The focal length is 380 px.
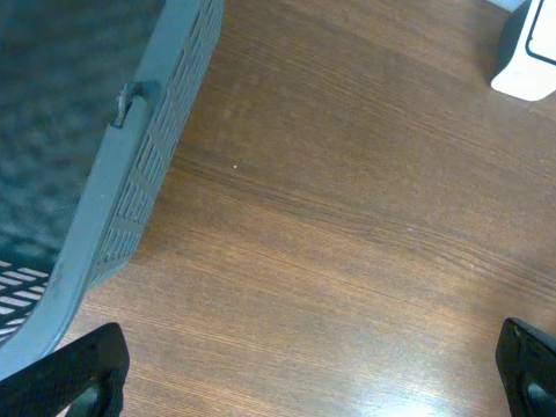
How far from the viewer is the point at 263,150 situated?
49.2 centimetres

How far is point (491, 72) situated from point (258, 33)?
35.7cm

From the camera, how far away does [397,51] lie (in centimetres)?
53.5

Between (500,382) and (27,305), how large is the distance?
22.09 inches

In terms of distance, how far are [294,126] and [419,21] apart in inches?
10.26

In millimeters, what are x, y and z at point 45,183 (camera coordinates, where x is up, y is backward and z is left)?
(28, -452, 262)

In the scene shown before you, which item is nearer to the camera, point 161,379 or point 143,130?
point 143,130

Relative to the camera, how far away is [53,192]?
45.2cm

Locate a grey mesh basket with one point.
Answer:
(81, 174)

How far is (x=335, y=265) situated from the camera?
48.3cm

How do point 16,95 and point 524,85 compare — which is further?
point 524,85

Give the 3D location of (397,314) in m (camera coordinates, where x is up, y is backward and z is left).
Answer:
(-0.140, -0.483, -0.159)

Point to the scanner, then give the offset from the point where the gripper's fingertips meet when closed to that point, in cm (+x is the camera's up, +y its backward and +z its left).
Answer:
[540,46], offset (25.7, -38.7, -35.3)

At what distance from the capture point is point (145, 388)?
44.3cm

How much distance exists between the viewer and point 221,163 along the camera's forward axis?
484 millimetres

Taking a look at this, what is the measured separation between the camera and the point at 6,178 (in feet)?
1.472

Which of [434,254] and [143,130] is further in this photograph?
[434,254]

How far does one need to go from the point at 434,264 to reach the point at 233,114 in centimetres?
33.7

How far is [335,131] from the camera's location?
50.8 cm
